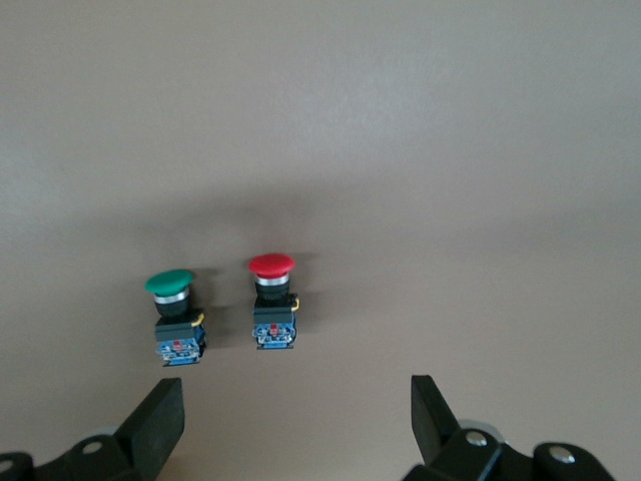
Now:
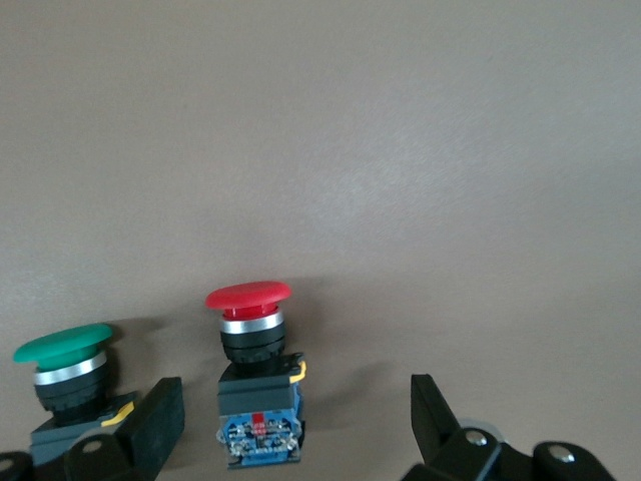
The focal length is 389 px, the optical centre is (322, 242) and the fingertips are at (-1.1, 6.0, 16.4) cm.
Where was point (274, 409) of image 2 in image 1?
[282, 323]
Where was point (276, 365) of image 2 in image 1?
[284, 300]
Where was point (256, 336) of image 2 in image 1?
[275, 287]
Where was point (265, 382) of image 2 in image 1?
[278, 309]
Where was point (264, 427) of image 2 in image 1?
[276, 331]
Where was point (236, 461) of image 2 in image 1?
[261, 346]
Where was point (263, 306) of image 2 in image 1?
[279, 272]
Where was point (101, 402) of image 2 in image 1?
[188, 312]
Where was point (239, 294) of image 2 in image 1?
[266, 265]
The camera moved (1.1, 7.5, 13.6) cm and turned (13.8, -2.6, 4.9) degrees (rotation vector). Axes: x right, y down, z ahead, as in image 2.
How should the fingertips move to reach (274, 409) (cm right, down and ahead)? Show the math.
Same point in image 1: (282, 323)
Lens distortion: small
Without the rotation = (282, 323) rotated by (-13.8, 2.6, -4.9) degrees = (309, 430)
Parallax in x = 309 - 274 = 35 px
Pixels from centre = 309 - 322 = -13 px
Depth = (focal length * move right - pixels from centre * move ahead) / parallax = (389 * 1.1 - (-13) * 13.6) / 35 = (427.9 - (-176.8)) / 35 = 604.7 / 35 = 17.3 cm
Right of the camera = (x - centre x) * depth / focal length = (274 - 322) * 17.3 / 389 = -2.1 cm
Down from the camera = (y - centre y) * depth / focal length = (409 - 242) * 17.3 / 389 = 7.4 cm
From the fingertips = (right, down, depth) - fingertips = (-2.1, 7.4, 17.3) - (-1.1, 6.0, 16.4) = (-1.0, 1.4, 0.9) cm
Would closing now pinch that exact spot? maybe
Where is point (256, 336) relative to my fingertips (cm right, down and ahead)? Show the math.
Same point in image 1: (275, 287)
Lens distortion: small
Without the rotation = (275, 287) rotated by (-13.8, 2.6, -4.9) degrees = (299, 390)
Parallax in y = 390 - 336 = 54 px
Pixels from centre = 390 - 242 = 148 px
Depth = (focal length * move down - pixels from centre * move ahead) / parallax = (389 * 7.5 - 148 * 13.6) / 54 = (2917.5 - 2012.8) / 54 = 904.7 / 54 = 16.8 cm
Right of the camera = (x - centre x) * depth / focal length = (256 - 322) * 16.8 / 389 = -2.9 cm
Down from the camera = (y - centre y) * depth / focal length = (336 - 242) * 16.8 / 389 = 4.1 cm
From the fingertips = (right, down, depth) - fingertips = (-2.9, 4.1, 16.8) - (-1.1, 6.0, 16.4) = (-1.8, -1.9, 0.4) cm
Would closing now pinch that exact spot? no
